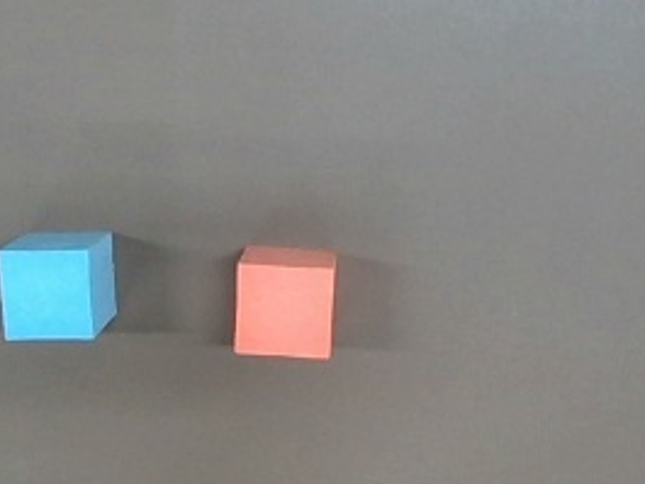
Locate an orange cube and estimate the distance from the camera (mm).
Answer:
[288,302], 598 mm

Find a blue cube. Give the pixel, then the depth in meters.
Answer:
(54, 288), 0.597 meters

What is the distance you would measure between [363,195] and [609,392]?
8.85 inches

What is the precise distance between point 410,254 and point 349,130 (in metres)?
0.095

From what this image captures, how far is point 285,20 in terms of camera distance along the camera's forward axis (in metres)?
0.621

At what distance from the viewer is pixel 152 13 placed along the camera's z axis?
0.623 meters

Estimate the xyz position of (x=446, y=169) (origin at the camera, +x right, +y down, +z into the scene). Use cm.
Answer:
(8.4, -4.9, 63.7)

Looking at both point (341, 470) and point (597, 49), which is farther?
point (341, 470)

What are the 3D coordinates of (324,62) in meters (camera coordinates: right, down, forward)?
(0.002, -0.119, 0.626)

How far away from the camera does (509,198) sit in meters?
0.639

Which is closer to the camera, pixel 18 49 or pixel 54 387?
pixel 18 49

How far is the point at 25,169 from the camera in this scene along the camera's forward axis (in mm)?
647

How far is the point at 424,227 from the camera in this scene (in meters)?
0.645

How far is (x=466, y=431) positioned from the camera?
0.674 m

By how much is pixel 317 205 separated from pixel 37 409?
0.252m

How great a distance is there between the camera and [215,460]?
0.685 metres

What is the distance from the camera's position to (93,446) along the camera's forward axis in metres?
0.687

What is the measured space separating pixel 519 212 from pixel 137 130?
0.265 meters
